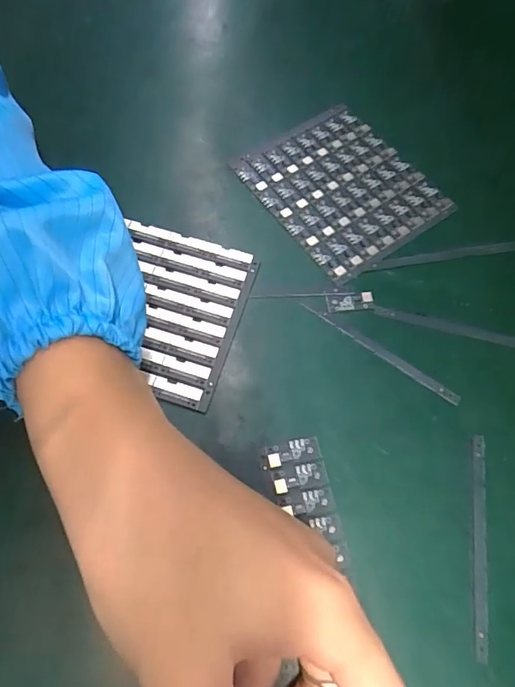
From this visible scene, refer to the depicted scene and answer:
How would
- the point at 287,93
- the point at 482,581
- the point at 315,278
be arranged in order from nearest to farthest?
the point at 482,581, the point at 315,278, the point at 287,93

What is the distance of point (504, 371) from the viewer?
0.259 metres

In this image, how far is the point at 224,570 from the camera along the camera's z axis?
0.151 m

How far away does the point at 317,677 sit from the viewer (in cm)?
18.2

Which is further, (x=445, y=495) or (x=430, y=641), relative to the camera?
(x=445, y=495)

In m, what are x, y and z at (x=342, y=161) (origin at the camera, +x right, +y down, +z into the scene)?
(0.054, -0.115, 0.305)

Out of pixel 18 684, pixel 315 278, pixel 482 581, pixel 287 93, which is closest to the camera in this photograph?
pixel 18 684

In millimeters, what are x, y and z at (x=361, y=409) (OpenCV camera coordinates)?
(52, 33, 244)

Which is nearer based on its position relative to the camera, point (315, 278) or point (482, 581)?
point (482, 581)

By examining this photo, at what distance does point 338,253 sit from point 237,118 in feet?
1.651

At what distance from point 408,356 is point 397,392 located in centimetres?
2.2

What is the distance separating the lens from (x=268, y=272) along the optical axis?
0.899 feet

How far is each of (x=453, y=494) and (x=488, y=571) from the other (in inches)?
1.34

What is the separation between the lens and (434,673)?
0.668 ft

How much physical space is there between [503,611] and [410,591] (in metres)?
0.038

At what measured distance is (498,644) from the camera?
207 millimetres

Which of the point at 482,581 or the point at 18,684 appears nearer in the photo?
the point at 18,684

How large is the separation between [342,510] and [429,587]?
0.048m

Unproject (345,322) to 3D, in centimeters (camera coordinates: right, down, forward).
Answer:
(4.8, -1.2, 26.3)

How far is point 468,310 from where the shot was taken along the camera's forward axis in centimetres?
27.0

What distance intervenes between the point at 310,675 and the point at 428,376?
0.145 metres

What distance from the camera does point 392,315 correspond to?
0.267m

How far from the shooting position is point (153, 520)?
0.152 metres
